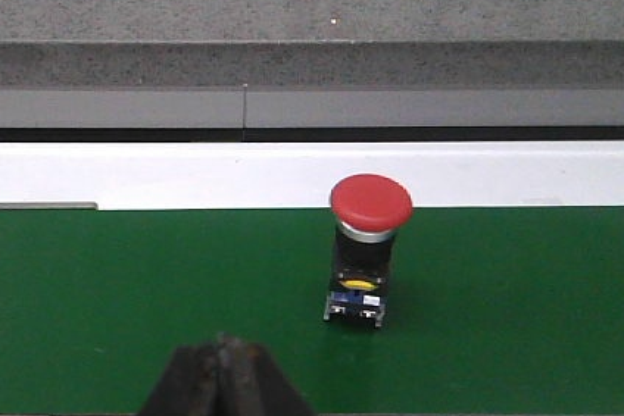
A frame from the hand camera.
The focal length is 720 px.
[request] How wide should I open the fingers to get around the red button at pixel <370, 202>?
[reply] Roughly 0.037 m
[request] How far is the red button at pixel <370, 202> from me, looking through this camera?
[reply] Roughly 0.344 m
